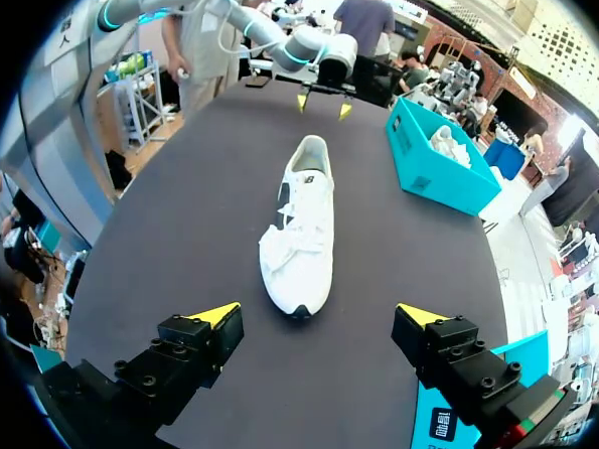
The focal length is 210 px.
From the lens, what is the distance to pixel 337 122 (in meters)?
0.639

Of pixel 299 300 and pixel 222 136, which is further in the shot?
pixel 222 136

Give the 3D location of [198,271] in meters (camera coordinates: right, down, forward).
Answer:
(-0.160, 0.072, 0.303)

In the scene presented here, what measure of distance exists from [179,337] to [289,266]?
0.204 meters

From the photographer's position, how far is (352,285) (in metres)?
0.329

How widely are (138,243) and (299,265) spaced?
0.301m

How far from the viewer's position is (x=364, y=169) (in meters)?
0.510

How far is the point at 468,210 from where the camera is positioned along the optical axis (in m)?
0.488

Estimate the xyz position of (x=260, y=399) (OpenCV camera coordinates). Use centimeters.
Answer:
(-6.0, 23.3, 21.0)

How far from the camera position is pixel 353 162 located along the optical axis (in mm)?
518

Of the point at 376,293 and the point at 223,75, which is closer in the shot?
the point at 376,293

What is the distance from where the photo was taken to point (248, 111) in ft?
1.978

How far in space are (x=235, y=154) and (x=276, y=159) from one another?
0.100 meters

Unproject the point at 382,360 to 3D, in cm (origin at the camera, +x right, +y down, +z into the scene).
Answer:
(12.3, 21.1, 25.9)

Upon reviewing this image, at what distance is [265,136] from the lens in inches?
20.68

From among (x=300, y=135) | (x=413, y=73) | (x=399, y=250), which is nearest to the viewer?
(x=399, y=250)

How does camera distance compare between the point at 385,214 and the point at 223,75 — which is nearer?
the point at 385,214

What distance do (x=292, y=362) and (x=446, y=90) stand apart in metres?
5.309

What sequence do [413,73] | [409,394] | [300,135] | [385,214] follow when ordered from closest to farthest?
[409,394] → [385,214] → [300,135] → [413,73]

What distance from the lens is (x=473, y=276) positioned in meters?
0.372

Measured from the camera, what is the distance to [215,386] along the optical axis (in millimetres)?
210

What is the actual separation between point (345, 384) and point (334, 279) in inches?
6.67

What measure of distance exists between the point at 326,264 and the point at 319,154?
7.46 inches
